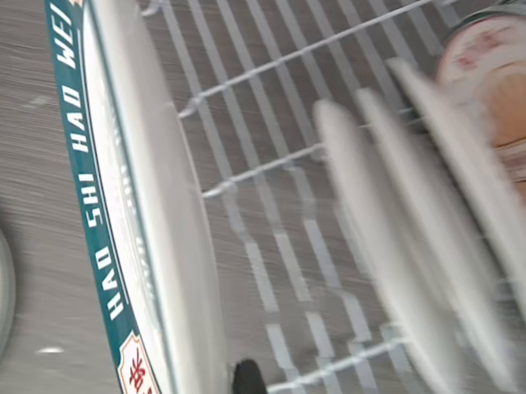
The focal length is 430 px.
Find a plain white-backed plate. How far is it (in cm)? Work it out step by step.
Location: (366, 191)
Edges: (365, 262), (411, 242)
Span in pixels = sqrt((411 - 365)**2 + (262 - 242)**2) = 50 px
Physical span ~ 2.5 cm
Distance from the camera = focal length * physical span / span in pixels = 430 * 2.5 / 50 = 21.5 cm
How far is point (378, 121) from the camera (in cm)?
23.2
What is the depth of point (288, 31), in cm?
41.0
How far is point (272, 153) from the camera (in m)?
0.381
